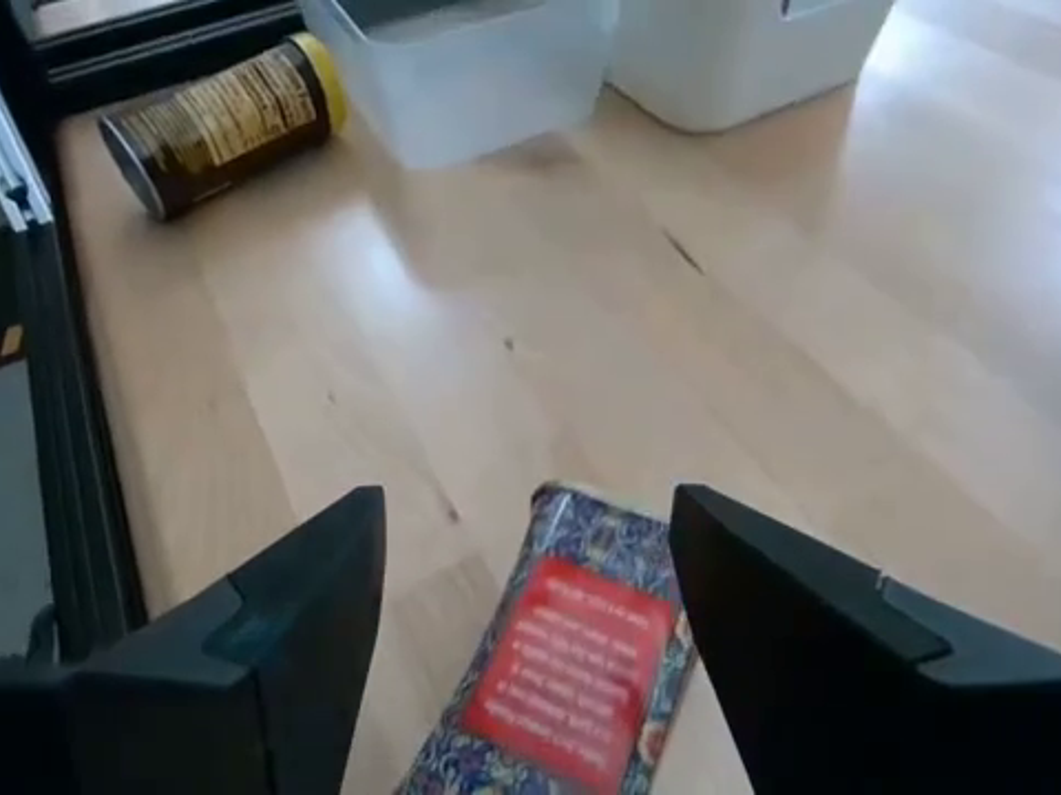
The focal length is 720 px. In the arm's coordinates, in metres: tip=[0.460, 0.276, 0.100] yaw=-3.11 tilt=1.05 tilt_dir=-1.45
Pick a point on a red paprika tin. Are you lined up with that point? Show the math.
Red paprika tin: at (555, 661)
Going straight down, the gripper lands at: (552, 614)
Error right in the image ≈ 0.000 m
Error up in the image ≈ -0.009 m
Image right, in the arm's axes = (cos(yaw), sin(yaw)) = (cos(-3.11), sin(-3.11)) = (-1.000, -0.032)
Image up, in the arm's axes = (-sin(yaw), cos(yaw)) = (0.032, -1.000)
Move = error right × image right + error up × image up = 0.000 × (-1.000, -0.032) + (-0.009) × (0.032, -1.000) = (0.000, 0.009) m
Goal = tip + move = (0.460, 0.276) + (0.000, 0.009) = (0.460, 0.285) m
Distance to move = √(0.000² + 0.009²) = 0.009 m
Lined up (within 0.02 m)? 0.009 < 0.02, so yes
